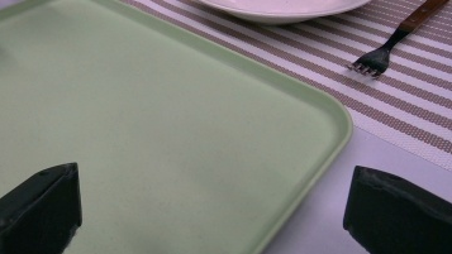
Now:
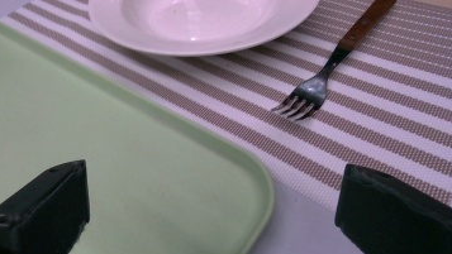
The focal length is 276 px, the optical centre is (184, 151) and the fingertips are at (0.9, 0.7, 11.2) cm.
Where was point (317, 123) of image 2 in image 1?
[381, 85]
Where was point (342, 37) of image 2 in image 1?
[402, 22]
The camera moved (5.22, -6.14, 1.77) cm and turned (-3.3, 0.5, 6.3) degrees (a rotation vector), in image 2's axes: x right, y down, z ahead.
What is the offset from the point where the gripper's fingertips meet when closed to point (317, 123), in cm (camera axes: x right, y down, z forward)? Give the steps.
Same point in image 1: (381, 85)
Lens distortion: small
Corrected for the turn = (381, 85) rotated by (3.3, -0.5, -6.3) degrees = (371, 47)
Shift in y = 47 − 123 = -76 px
Pixels from centre = 47 − 151 = -104 px
Depth = (focal length × move down − pixels from centre × move ahead) ÷ shift = (276 × (-6.14) − (-104) × 1.77) ÷ (-76) = (-1694.64 − (-184.08)) ÷ (-76) = -1510.56 ÷ (-76) = 19.9 cm
Right of the camera = (x − centre x) × depth ÷ focal length = (317 − 184) × 19.9 ÷ 276 = 9.6 cm
Down from the camera = (y − centre y) × depth ÷ focal length = (123 − 151) × 19.9 ÷ 276 = -2.0 cm
Offset = (right, down, depth) − fingertips = (9.6, -2.0, 19.9) − (0.9, 0.7, 11.2) = (8.7, -2.7, 8.7) cm
Would closing now pinch that exact spot? no
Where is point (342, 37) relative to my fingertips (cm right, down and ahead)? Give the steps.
Same point in image 1: (402, 22)
Lens distortion: small
Corrected for the turn = (402, 22) rotated by (3.3, -0.5, -6.3) degrees = (388, -21)
Shift in y = -21 − 37 = -58 px
Pixels from centre = -21 − 151 = -172 px
Depth = (focal length × move down − pixels from centre × move ahead) ÷ shift = (276 × (-6.14) − (-172) × 1.77) ÷ (-58) = (-1694.64 − (-304.44)) ÷ (-58) = -1390.2 ÷ (-58) = 24.0 cm
Right of the camera ≈ 13.9 cm
Down from the camera ≈ -10.0 cm
Offset = (right, down, depth) − fingertips = (13.9, -10.0, 24.0) − (0.9, 0.7, 11.2) = (13.0, -10.7, 12.8) cm
Would closing now pinch that exact spot? no
